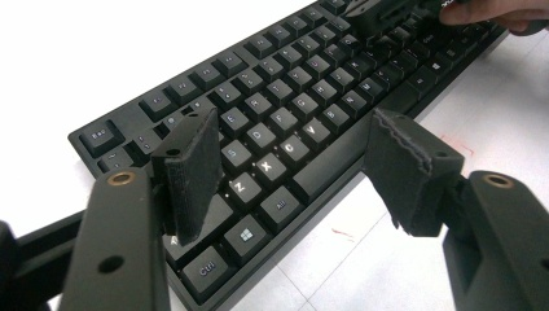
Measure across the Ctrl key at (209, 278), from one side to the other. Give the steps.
Real size ≈ 1.7 cm
Edge pixels: (193, 261), (218, 288)
Size in pixels = sqrt((218 - 193)^2 + (288 - 261)^2) = 37 px
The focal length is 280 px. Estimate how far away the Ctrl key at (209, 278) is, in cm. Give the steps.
Depth = focal length * real size / size in pixels = 280 * 1.7 / 37 = 12.9 cm
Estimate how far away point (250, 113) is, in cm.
17.6
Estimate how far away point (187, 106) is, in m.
0.174
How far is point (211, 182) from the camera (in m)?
0.103
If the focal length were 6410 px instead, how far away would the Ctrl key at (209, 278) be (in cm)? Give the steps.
Depth = focal length * real size / size in pixels = 6410 * 1.7 / 37 = 294.5 cm
